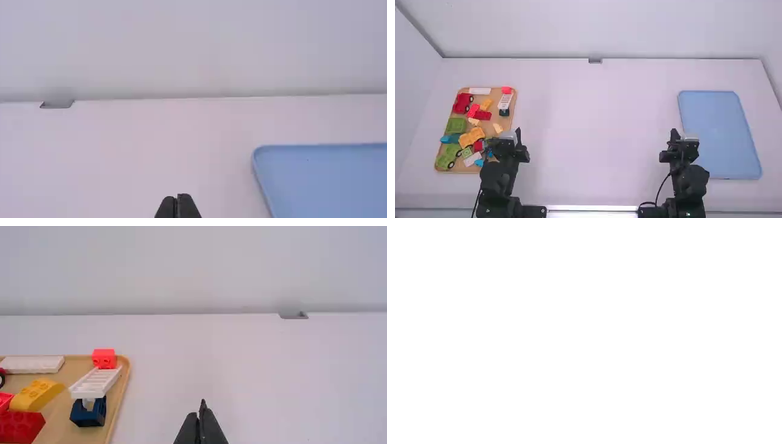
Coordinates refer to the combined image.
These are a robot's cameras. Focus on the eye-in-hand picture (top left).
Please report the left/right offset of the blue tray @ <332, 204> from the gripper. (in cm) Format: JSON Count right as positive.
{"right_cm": 19.1}

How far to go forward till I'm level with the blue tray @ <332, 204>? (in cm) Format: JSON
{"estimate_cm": 17.6}

